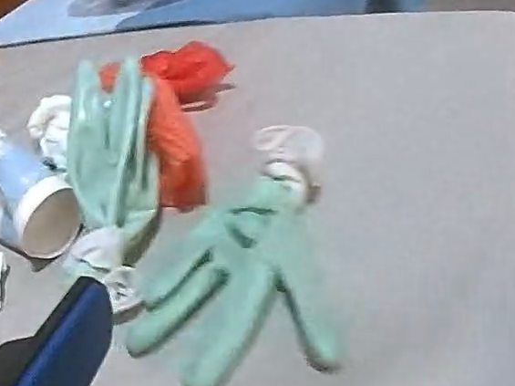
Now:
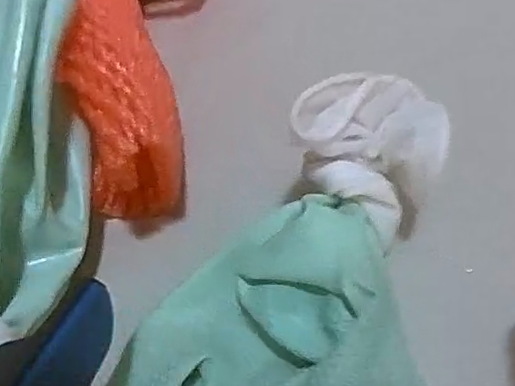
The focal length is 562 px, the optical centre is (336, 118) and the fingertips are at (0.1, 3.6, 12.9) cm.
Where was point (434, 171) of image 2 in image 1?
[316, 164]
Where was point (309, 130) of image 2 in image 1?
[262, 149]
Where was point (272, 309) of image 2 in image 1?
[242, 222]
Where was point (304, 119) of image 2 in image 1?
[259, 143]
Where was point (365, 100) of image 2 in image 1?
[288, 137]
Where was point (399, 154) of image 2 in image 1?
[302, 159]
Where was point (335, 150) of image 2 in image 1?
[272, 157]
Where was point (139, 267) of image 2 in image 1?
[182, 223]
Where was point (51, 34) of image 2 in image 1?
[144, 109]
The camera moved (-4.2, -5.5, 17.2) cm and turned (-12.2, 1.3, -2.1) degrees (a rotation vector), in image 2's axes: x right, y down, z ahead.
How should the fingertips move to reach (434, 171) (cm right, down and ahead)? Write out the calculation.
In image 1: (316, 164)
Lens distortion: small
With the camera's turn undone = (316, 164) rotated by (12.2, -1.3, 2.1) degrees = (304, 43)
Shift in x = 304 - 434 = -130 px
Pixels from centre = 304 - 336 = -32 px
Depth = (focal length * move right - pixels from centre * move ahead) / shift = (562 * (-4.2) - (-32) * 17.2) / (-130) = (-2360.4 - (-550.4)) / (-130) = -1810 / (-130) = 13.9 cm
Right of the camera = (x - centre x) * depth / focal length = (434 - 336) * 13.9 / 562 = 2.4 cm
Down from the camera = (y - centre y) * depth / focal length = (171 - 118) * 13.9 / 562 = 1.3 cm
From the fingertips = (right, down, depth) - fingertips = (2.4, 1.3, 13.9) - (0.1, 3.6, 12.9) = (2.3, -2.3, 1.0) cm
Between the fingers? no
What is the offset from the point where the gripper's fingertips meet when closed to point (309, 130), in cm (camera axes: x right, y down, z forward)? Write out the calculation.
In image 1: (262, 149)
Lens distortion: small
With the camera's turn undone = (262, 149) rotated by (12.2, -1.3, 2.1) degrees = (249, 25)
Shift in y = 25 - 130 = -105 px
Pixels from centre = 25 - 118 = -93 px
Depth = (focal length * move down - pixels from centre * move ahead) / shift = (562 * (-5.5) - (-93) * 17.2) / (-105) = (-3091 - (-1599.6)) / (-105) = -1491.4 / (-105) = 14.2 cm
Right of the camera = (x - centre x) * depth / focal length = (309 - 336) * 14.2 / 562 = -0.7 cm
Down from the camera = (y - centre y) * depth / focal length = (130 - 118) * 14.2 / 562 = 0.3 cm
From the fingertips = (right, down, depth) - fingertips = (-0.7, 0.3, 14.2) - (0.1, 3.6, 12.9) = (-0.8, -3.3, 1.3) cm
Between the fingers? no
